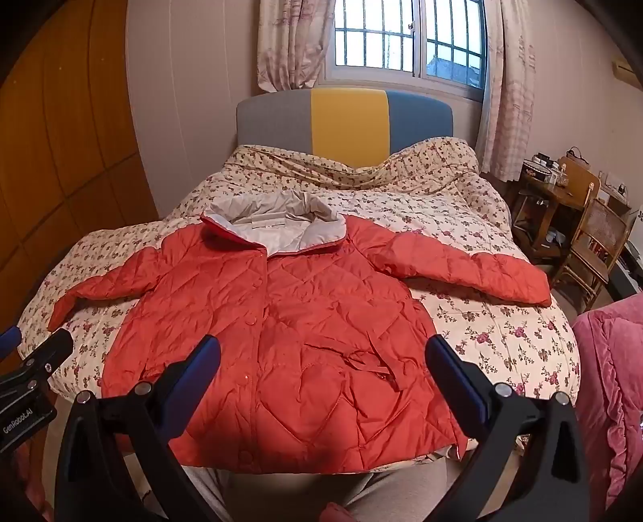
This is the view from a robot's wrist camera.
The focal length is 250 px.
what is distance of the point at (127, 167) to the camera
Around 1.260 metres
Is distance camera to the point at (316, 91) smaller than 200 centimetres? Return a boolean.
True
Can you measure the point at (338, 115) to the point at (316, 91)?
Around 0.175 metres
